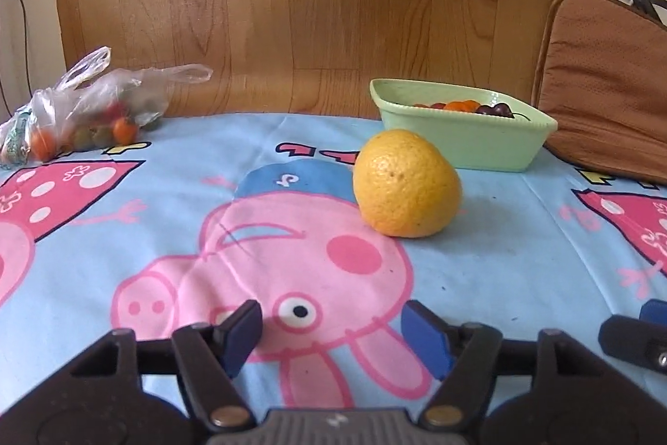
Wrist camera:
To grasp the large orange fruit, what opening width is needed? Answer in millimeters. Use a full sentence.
The estimated width of the large orange fruit is 60 mm.
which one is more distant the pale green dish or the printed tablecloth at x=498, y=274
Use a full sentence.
In this photo, of the pale green dish and the printed tablecloth, the more distant one is the pale green dish.
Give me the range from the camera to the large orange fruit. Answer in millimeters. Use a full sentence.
From the viewpoint of this photo, the large orange fruit is 181 mm away.
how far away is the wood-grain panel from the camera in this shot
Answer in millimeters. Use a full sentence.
From where the picture was taken, the wood-grain panel is about 389 mm away.
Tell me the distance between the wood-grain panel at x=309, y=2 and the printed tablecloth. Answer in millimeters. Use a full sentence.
A string stretched from the wood-grain panel to the printed tablecloth would measure 386 mm.
